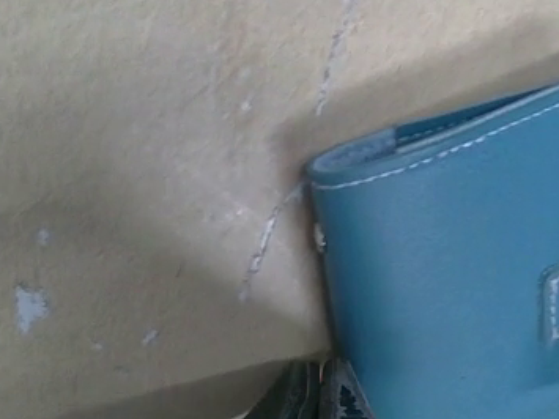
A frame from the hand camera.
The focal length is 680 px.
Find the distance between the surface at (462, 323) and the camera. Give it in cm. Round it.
Roughly 14 centimeters.
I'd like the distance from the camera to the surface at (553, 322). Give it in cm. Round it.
It's 15 centimeters away.
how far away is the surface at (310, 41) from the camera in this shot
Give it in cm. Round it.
13 centimeters.
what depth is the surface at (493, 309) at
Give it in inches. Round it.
Looks like 6 inches.
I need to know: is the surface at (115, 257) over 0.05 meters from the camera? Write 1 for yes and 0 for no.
1
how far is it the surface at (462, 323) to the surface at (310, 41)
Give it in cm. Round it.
Estimated: 7 centimeters.
